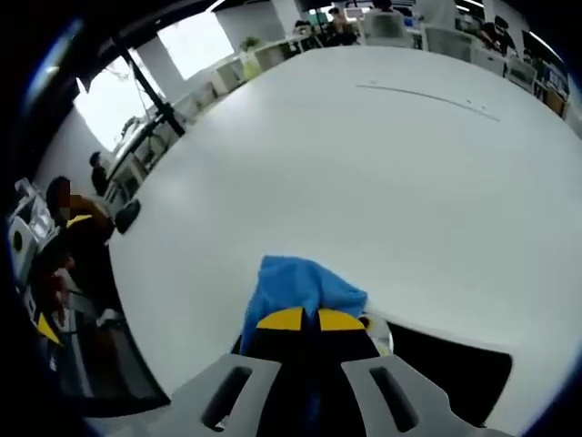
In the actual world, the spot at (277, 274) is how far from the spot at (204, 126)?
A: 0.288 metres
B: 0.485 metres
Answer:
B
In the actual world, the spot at (442, 116) is how far from the spot at (270, 265)?
A: 0.467 metres
B: 0.140 metres
C: 0.313 metres
D: 0.209 metres
Answer:
C
In the actual world, the spot at (164, 84) is how far from the spot at (363, 169)?
A: 9.536 metres
B: 18.602 metres
C: 2.506 metres
D: 4.889 metres
Answer:
D
